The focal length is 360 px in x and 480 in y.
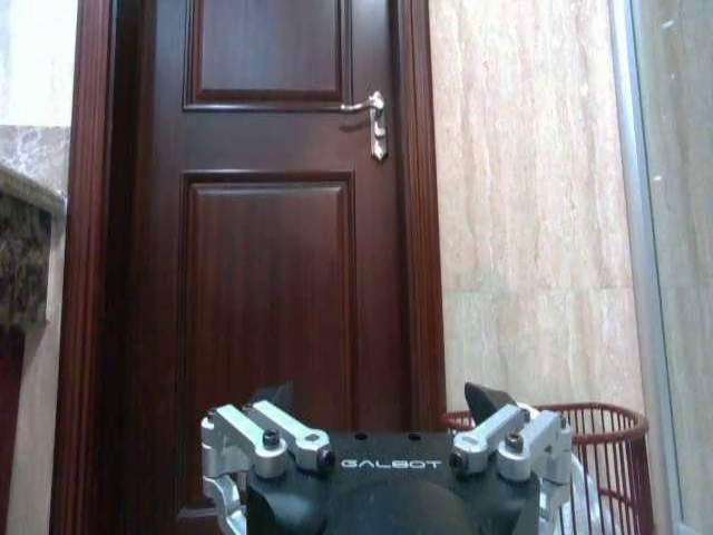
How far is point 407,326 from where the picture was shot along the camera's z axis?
34.87 inches

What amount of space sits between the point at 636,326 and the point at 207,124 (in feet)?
3.80

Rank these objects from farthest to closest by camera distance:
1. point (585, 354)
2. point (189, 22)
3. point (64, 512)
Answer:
point (189, 22) > point (585, 354) > point (64, 512)

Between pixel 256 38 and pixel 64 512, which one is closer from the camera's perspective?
pixel 64 512

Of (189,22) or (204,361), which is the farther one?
(189,22)

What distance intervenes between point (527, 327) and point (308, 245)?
564mm

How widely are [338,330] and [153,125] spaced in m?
0.63

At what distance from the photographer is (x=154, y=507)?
859 mm

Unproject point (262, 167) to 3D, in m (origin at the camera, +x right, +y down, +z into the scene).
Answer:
(-0.271, -0.209, 0.960)

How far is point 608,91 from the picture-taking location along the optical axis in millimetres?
969

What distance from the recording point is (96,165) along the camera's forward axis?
811 millimetres

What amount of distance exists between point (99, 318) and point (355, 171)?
654mm

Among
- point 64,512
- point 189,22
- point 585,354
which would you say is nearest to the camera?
point 64,512

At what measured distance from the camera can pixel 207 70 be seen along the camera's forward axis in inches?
38.33

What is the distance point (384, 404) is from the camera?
3.049 ft

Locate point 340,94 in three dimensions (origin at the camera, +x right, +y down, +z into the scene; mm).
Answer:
(-67, -371, 1003)

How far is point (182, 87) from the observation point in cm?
96.1

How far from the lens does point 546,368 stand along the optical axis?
86.6 centimetres

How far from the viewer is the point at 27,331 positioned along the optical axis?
2.538ft

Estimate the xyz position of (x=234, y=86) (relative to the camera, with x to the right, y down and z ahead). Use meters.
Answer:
(-0.352, -0.379, 0.977)

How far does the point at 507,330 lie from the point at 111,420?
93.2 centimetres

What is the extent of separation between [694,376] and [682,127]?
479 millimetres

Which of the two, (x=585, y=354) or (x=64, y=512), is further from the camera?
(x=585, y=354)
